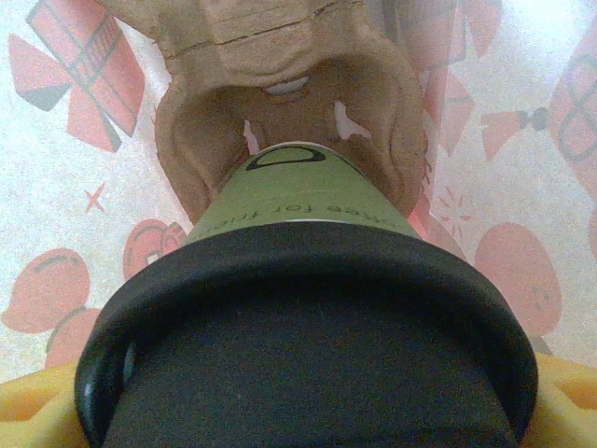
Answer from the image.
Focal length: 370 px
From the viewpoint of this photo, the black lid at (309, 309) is 6 cm away.
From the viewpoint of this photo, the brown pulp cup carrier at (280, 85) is 14 cm away.
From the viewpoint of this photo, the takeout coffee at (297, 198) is 8 cm away.
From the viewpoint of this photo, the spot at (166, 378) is 6 cm away.
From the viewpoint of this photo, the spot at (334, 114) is 15 cm away.
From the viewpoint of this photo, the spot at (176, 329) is 6 cm away.
